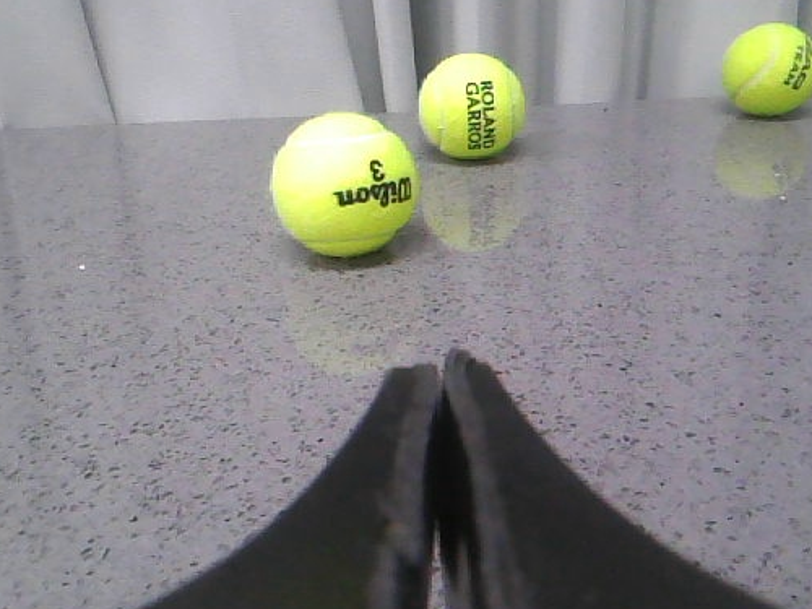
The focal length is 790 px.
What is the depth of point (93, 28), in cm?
61.1
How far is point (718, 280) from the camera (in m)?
0.344
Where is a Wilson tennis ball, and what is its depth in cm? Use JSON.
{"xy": [345, 179], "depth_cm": 34.6}
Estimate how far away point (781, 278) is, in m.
0.343
